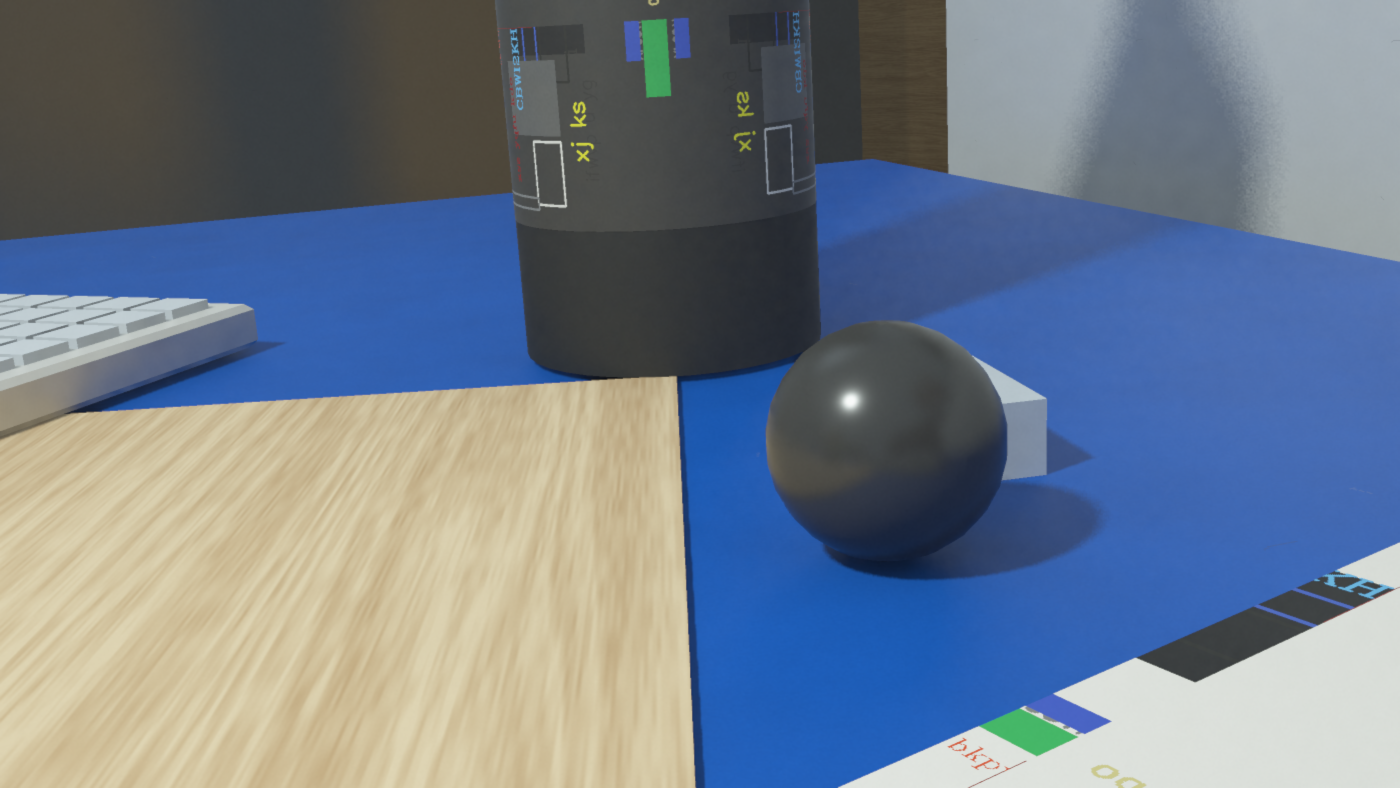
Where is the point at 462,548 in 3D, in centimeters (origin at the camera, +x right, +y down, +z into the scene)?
(-4.5, 2.9, 26.9)

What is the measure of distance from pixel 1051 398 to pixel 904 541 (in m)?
0.125

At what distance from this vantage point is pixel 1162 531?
26.2 cm

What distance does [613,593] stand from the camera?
24.4 centimetres

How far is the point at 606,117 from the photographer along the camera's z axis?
14.56 inches

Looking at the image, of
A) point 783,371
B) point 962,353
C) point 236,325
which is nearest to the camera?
point 962,353

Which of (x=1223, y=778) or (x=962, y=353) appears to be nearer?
(x=1223, y=778)

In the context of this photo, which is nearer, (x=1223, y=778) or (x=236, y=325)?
(x=1223, y=778)

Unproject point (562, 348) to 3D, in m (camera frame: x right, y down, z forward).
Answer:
(-0.038, -0.013, 0.396)

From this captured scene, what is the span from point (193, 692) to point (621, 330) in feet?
0.617

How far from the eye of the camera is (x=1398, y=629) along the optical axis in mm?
148

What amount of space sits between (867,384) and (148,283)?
1.471ft

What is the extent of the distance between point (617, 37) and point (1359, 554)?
21.5cm

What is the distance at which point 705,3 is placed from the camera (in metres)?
0.363

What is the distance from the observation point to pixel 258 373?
42.7 centimetres

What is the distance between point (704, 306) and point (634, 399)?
0.035 m

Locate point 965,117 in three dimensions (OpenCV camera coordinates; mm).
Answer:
(167, -174, 898)

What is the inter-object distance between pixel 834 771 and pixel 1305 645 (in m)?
0.065

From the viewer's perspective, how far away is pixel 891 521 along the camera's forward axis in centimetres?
23.7

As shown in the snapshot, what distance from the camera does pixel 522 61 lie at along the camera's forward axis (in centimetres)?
38.1

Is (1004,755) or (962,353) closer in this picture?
(1004,755)

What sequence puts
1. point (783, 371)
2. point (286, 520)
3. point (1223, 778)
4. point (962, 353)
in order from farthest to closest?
point (783, 371), point (286, 520), point (962, 353), point (1223, 778)

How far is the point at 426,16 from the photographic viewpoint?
3.232 meters
